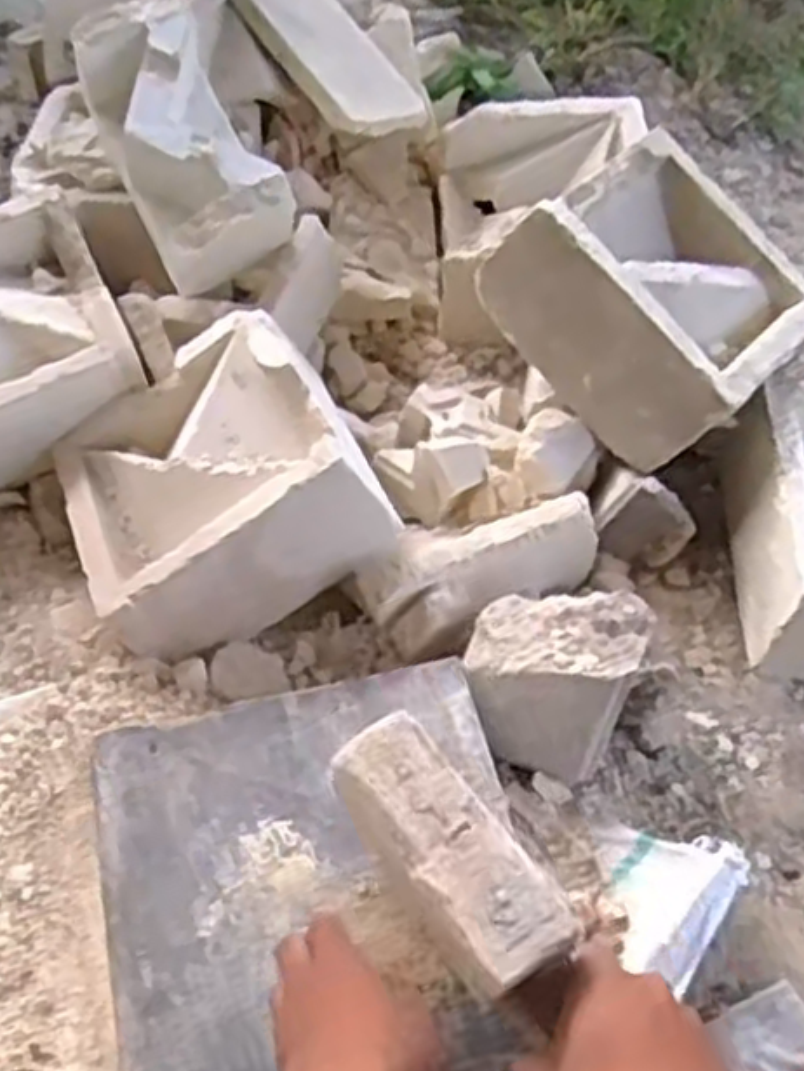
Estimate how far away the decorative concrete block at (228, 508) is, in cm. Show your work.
Opposite edges: (90, 599), (353, 433)
Physical size ≈ 22.8 cm
Size in pixels = √((353 − 90)² + (599 − 433)²) = 311 px
Focal length ≈ 1160 px
Depth = focal length × physical size / size in pixels = 1160 × 22.8 / 311 = 85.0 cm
